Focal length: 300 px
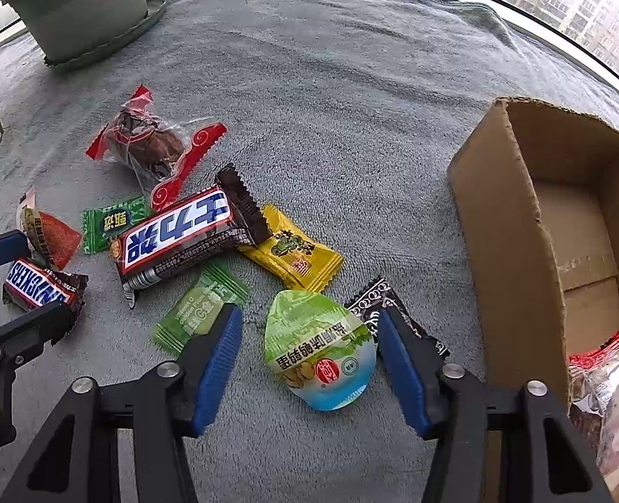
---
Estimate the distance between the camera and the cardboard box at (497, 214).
About 11.2 cm from the camera.
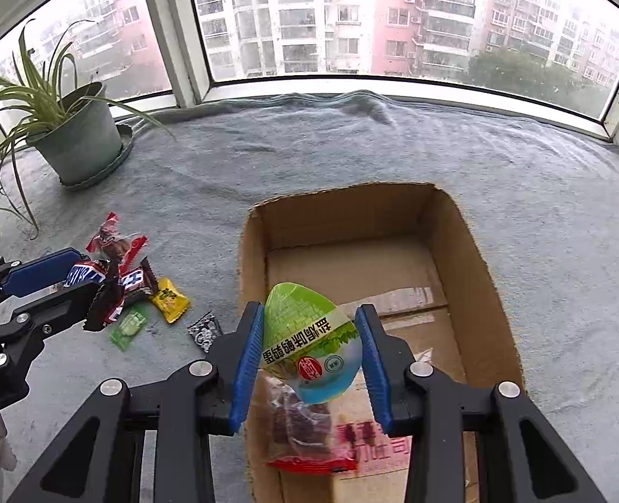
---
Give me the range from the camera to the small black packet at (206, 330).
Approximately 24.1 cm.
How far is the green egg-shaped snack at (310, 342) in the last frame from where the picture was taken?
Estimated at 10.8 cm.
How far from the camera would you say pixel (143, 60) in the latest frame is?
That's 39.8 cm.
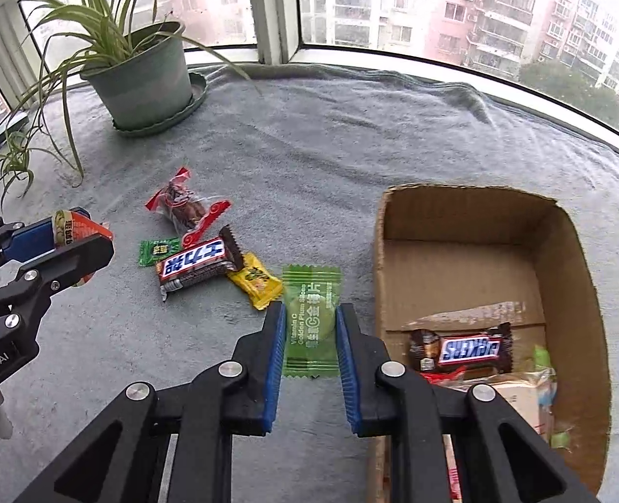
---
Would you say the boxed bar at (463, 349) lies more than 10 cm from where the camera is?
yes
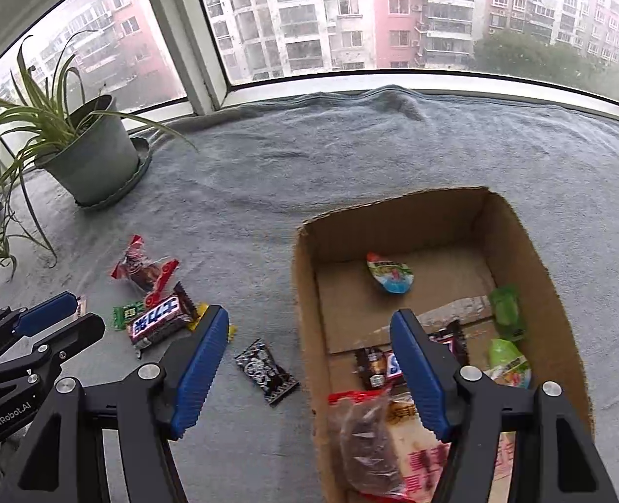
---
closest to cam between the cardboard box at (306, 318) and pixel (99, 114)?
The cardboard box at (306, 318).
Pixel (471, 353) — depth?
20.4 cm from the camera.
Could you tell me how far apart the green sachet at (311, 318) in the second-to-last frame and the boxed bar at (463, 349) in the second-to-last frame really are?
Approximately 12.5 cm.
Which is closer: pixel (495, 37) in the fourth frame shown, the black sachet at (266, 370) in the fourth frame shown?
The black sachet at (266, 370) in the fourth frame shown is in front.
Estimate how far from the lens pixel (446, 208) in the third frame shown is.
Approximately 21.0 cm.
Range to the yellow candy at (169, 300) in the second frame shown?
25.3 cm from the camera.
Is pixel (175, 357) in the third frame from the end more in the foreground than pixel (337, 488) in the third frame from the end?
no
